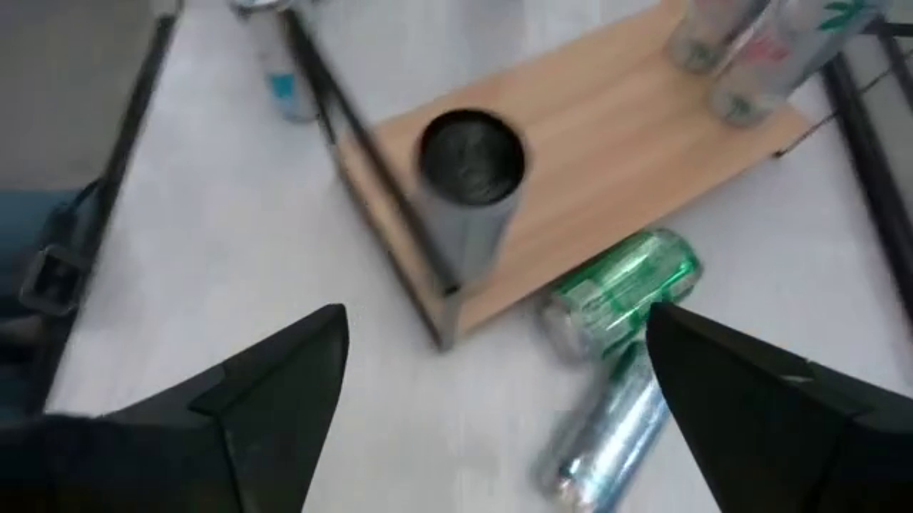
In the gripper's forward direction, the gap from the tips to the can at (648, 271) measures 236 millimeters.
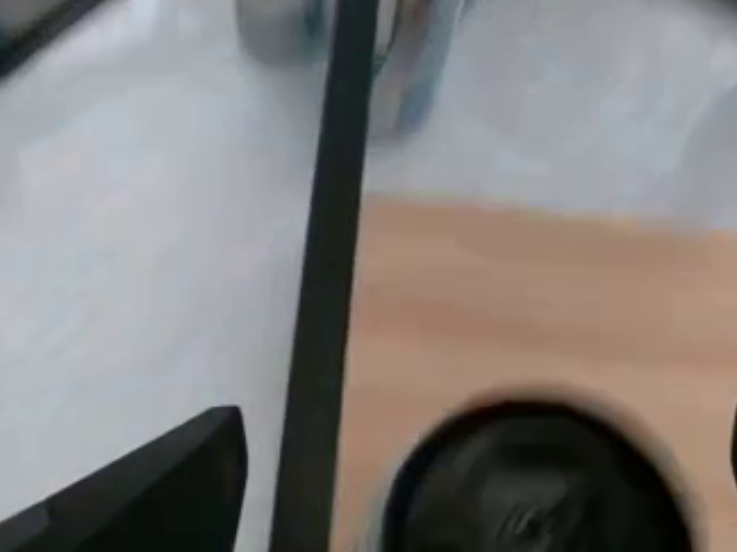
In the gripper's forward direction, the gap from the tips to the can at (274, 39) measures 317 millimeters.
